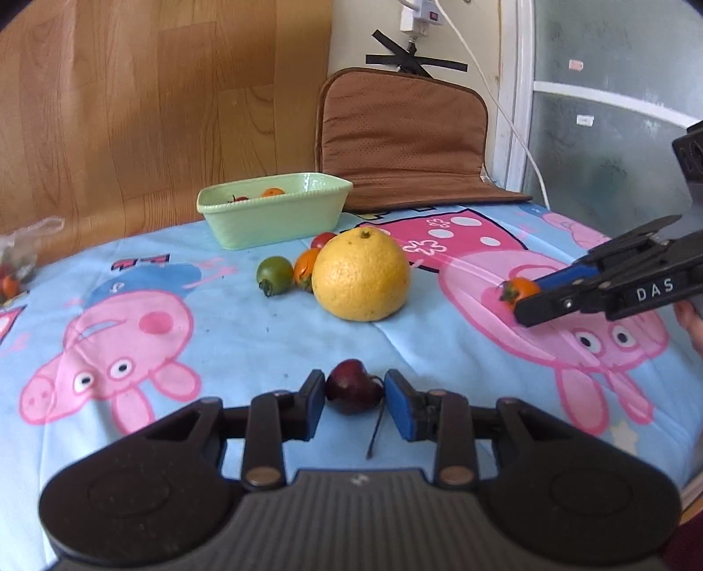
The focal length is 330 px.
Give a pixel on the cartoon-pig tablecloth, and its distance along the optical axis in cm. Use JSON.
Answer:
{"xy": [229, 325], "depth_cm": 21.8}

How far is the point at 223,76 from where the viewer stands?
1.219 feet

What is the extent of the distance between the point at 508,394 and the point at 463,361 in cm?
3.5

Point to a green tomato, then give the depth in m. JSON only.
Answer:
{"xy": [275, 275], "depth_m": 0.241}

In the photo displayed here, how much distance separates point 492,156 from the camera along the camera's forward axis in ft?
2.20

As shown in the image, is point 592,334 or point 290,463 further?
point 592,334

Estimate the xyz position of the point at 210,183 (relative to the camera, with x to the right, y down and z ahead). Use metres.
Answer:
(-0.244, -0.194, 0.470)

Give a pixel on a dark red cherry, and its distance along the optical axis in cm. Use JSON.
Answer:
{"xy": [353, 387], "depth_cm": 14.6}

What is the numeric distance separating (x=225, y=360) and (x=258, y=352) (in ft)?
0.07

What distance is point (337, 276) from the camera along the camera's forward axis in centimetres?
20.0

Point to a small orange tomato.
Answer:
[306, 275]

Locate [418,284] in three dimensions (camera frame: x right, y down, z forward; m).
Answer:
(0.048, -0.015, 0.266)

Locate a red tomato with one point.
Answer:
(323, 240)

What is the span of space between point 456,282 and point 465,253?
6.5 cm

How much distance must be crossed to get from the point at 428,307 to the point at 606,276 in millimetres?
130

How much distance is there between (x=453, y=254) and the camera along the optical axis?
315 millimetres

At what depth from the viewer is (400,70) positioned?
48.8cm

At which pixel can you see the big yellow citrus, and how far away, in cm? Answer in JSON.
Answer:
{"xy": [361, 275], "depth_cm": 19.6}

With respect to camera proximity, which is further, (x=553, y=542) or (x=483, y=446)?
(x=483, y=446)

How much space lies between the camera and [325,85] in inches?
17.83

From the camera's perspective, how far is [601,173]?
46.8 centimetres

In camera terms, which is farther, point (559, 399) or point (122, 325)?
point (122, 325)

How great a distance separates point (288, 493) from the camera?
53 millimetres
